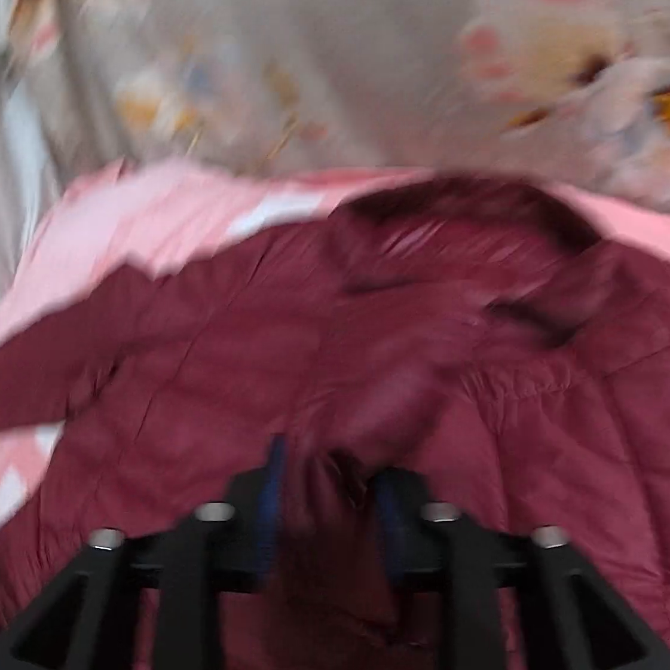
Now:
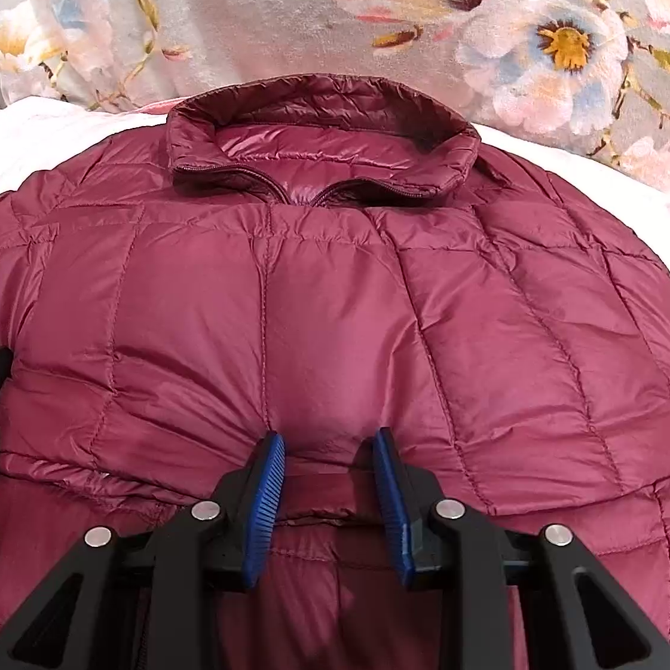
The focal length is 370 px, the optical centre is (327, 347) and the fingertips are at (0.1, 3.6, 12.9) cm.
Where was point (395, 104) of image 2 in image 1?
[538, 202]
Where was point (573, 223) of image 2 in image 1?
out of view
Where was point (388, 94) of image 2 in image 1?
[531, 193]
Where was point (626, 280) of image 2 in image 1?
out of view
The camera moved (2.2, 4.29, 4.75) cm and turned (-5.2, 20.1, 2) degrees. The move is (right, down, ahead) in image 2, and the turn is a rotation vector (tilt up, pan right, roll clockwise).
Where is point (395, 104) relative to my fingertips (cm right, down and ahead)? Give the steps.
Same point in image 1: (538, 202)
Lens distortion: too large to triangulate
Estimated depth ≈ 24.3 cm
Right of the camera ≈ 5.4 cm
Down from the camera ≈ -19.2 cm
Offset = (right, down, depth) − fingertips = (5.4, -19.2, 24.3) − (0.1, 3.6, 12.9) = (5.3, -22.8, 11.4) cm
Between the fingers? no
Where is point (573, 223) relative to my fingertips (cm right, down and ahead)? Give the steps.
Same point in image 1: out of view, so can't triangulate
Estimated depth ≈ 17.9 cm
Right of the camera ≈ 15.0 cm
Down from the camera ≈ -7.6 cm
Offset = (right, down, depth) − fingertips = (15.0, -7.6, 17.9) − (0.1, 3.6, 12.9) = (14.9, -11.2, 5.0) cm
Between the fingers? no
